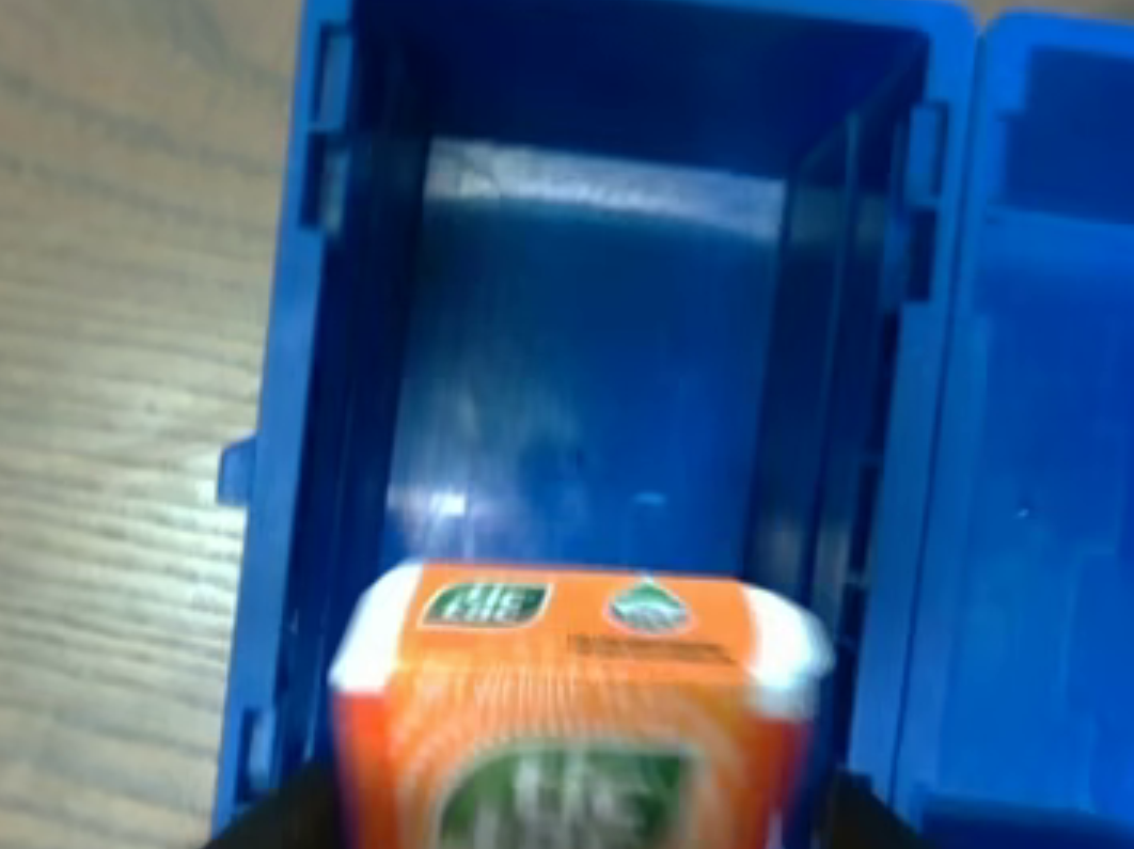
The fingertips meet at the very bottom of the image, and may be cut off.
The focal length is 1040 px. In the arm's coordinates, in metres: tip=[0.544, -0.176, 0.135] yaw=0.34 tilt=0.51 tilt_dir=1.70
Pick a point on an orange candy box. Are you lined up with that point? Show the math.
Orange candy box: at (578, 789)
Where the gripper would land: (556, 829)
Gap right in the image ≈ 0.001 m
Gap up in the image ≈ 0.008 m
Image right, in the arm's axes = (cos(yaw), sin(yaw)) = (cos(0.34), sin(0.34)) = (0.943, 0.333)
Image up, in the arm's axes = (-sin(yaw), cos(yaw)) = (-0.333, 0.943)
Move = gap right × image right + gap up × image up = 0.001 × (0.943, 0.333) + 0.008 × (-0.333, 0.943) = (-0.002, 0.008) m
New position = tip + move = (0.544, -0.176) + (-0.002, 0.008) = (0.542, -0.168) m
Length of the move = √((-0.002)² + 0.008²) = 0.008 m
Lined up (within 0.02 m)? 0.008 < 0.02, so yes
